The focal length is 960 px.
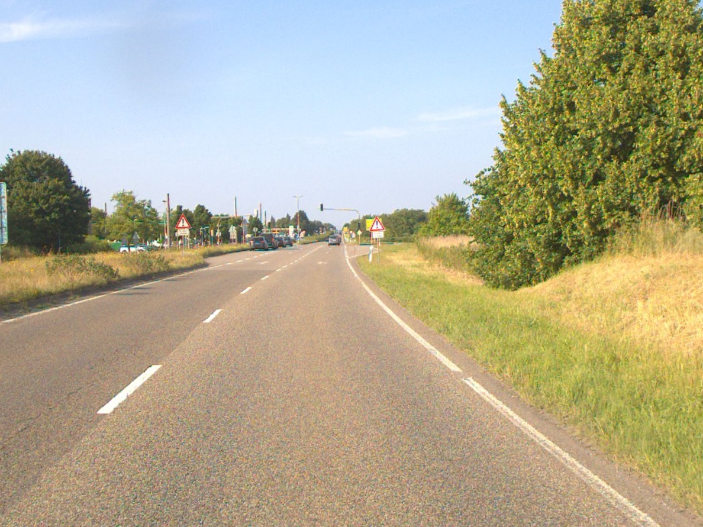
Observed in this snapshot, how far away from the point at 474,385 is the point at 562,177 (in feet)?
54.1

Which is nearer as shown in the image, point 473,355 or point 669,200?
point 473,355

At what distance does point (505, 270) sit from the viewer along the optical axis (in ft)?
88.0

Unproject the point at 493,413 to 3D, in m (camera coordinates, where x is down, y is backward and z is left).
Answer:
(1.25, -8.46, -1.24)

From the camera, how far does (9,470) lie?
20.1ft

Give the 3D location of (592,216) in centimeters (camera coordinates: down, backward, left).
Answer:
(-113, -2445, -612)

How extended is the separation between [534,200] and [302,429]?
19.5 metres

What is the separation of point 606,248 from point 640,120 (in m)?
3.27

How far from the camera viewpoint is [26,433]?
7.32m

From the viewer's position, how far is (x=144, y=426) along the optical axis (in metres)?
7.52

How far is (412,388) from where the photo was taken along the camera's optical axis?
9795 millimetres

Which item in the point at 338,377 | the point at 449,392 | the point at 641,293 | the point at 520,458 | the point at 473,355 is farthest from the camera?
the point at 641,293

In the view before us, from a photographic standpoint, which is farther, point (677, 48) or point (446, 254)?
point (446, 254)

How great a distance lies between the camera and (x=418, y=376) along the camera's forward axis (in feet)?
35.1

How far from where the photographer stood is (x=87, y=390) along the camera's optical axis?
9.38 meters

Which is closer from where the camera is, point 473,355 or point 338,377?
point 338,377

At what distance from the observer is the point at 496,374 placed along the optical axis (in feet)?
35.8

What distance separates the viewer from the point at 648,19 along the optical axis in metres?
26.3

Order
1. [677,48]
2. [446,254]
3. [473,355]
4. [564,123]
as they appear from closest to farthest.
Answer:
1. [473,355]
2. [677,48]
3. [564,123]
4. [446,254]

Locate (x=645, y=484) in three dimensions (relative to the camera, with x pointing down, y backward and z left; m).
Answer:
(1.33, -6.14, -1.86)

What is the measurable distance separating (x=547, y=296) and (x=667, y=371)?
1128 centimetres

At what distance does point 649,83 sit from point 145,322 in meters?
15.2

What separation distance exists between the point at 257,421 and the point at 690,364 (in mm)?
4359
